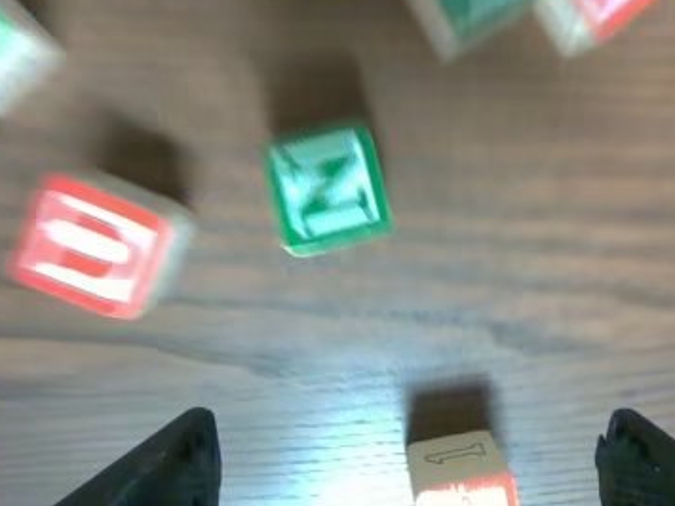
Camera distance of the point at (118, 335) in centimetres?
20.5
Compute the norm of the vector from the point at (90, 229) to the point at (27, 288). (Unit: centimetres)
4.9
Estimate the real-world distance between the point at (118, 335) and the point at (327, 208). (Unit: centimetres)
8.5
